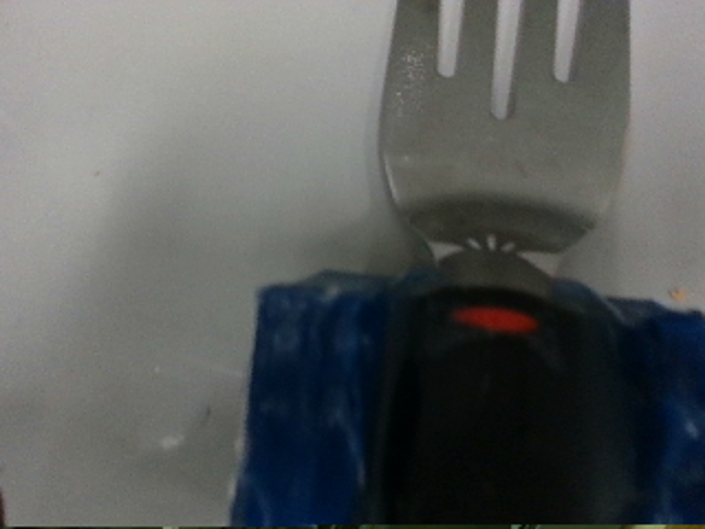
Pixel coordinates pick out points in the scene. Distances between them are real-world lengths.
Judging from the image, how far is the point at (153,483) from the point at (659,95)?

10.8 cm or so.

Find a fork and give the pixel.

(503,122)

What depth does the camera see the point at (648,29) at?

That's 12.3 cm.

